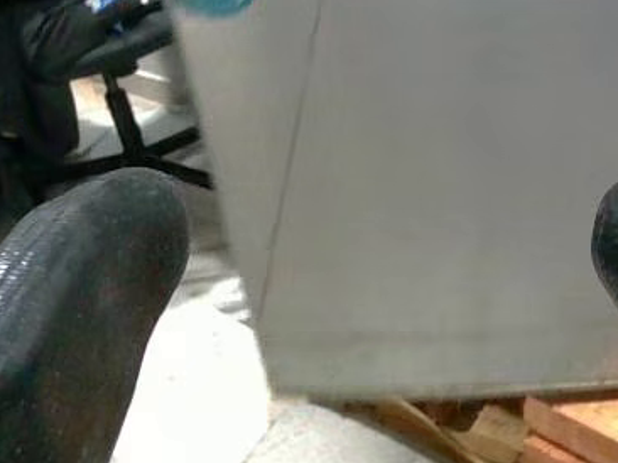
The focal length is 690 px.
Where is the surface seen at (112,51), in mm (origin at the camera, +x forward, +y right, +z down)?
(1155, -333, -305)

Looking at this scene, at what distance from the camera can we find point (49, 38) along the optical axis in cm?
110.4

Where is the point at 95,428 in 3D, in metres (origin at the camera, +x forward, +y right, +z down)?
(0.079, -0.023, 0.021)

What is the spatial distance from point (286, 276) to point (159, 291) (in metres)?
0.596

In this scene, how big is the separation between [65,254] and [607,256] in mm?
71

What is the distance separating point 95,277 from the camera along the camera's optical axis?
0.075 meters

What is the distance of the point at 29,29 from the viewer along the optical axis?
1100 mm

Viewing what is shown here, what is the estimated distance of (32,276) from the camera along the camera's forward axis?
0.229 ft

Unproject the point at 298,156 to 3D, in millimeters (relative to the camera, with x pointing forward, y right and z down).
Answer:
(590, -10, -66)

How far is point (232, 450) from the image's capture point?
1.037 m

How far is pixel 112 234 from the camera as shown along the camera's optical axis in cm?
8.1

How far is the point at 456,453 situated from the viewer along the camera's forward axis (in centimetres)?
93.9

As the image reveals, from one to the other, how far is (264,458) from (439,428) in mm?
253

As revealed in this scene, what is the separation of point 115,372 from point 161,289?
0.017 meters

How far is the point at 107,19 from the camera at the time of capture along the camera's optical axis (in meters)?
1.145

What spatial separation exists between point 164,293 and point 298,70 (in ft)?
1.473

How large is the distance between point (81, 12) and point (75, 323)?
1162mm

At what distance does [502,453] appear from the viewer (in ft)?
3.092
